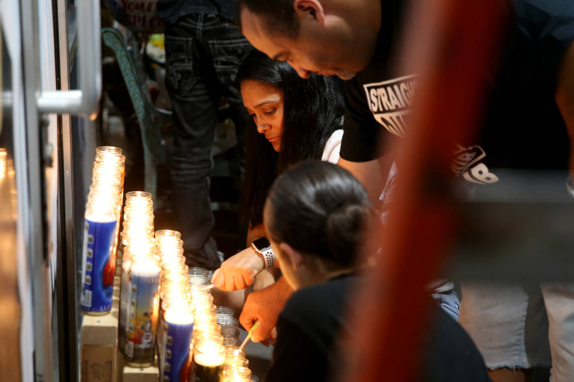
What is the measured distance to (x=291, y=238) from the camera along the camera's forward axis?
1439 millimetres

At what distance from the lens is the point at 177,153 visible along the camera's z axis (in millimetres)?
3803

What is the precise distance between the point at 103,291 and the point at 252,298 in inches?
24.0

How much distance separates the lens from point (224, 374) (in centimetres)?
188

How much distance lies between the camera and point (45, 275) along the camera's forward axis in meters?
1.45

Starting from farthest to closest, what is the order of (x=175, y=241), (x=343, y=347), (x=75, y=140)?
(x=75, y=140) > (x=175, y=241) > (x=343, y=347)

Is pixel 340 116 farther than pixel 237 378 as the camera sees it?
Yes

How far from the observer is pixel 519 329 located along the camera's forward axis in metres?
2.45

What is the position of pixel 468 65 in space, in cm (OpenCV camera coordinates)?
(11, -8, 43)

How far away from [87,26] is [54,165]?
3.53 ft

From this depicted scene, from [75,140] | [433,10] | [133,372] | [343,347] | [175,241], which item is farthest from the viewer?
[75,140]

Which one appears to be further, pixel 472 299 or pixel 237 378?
pixel 472 299

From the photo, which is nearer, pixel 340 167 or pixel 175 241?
pixel 340 167

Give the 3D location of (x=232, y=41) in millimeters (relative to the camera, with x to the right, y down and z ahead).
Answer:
(-269, -730, 3521)

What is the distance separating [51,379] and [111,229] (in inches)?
16.0

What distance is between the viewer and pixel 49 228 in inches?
57.0

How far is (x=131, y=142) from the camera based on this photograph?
508 centimetres

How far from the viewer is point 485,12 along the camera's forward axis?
43 centimetres

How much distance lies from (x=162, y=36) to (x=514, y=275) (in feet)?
15.6

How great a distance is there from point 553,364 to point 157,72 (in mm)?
3457

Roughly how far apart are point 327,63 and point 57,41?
40.7 inches

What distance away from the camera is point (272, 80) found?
246 centimetres

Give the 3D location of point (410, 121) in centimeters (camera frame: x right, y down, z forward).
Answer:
(8, -5, 47)
